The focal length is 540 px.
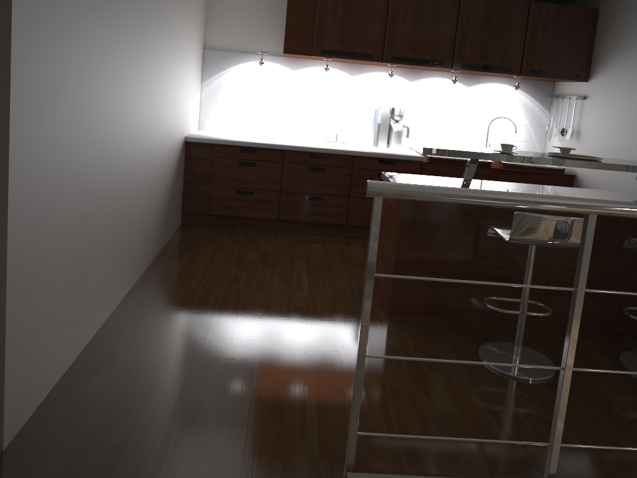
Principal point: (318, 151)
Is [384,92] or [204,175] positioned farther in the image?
[384,92]

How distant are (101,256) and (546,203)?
212 cm

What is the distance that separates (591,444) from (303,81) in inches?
152

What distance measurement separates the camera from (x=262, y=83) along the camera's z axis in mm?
5328

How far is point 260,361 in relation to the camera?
2649 millimetres

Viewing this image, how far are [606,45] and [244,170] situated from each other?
10.7ft

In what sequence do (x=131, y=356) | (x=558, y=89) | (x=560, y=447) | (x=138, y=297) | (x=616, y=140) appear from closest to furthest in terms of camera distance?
1. (x=560, y=447)
2. (x=131, y=356)
3. (x=138, y=297)
4. (x=616, y=140)
5. (x=558, y=89)

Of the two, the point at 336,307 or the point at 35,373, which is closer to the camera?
the point at 35,373

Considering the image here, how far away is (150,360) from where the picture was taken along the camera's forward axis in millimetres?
2563

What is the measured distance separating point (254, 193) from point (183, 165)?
66 cm

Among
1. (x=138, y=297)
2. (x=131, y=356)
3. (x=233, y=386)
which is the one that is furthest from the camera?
(x=138, y=297)

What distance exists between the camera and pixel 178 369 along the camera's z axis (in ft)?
8.24

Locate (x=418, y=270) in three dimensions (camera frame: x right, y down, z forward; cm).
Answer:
(59, 70, 322)

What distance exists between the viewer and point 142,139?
11.0 ft

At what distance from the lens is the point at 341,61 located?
5194 millimetres

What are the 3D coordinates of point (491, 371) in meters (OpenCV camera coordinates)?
(0.88, 1.11, 2.76)

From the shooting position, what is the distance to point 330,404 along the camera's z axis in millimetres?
2348

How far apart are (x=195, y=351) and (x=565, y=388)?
5.47 feet

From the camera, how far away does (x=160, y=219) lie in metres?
4.02

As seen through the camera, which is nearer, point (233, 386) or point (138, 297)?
point (233, 386)

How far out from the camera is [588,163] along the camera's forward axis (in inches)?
118

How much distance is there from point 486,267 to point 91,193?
7.30ft

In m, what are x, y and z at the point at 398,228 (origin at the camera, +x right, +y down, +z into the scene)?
(0.47, 0.45, 3.18)
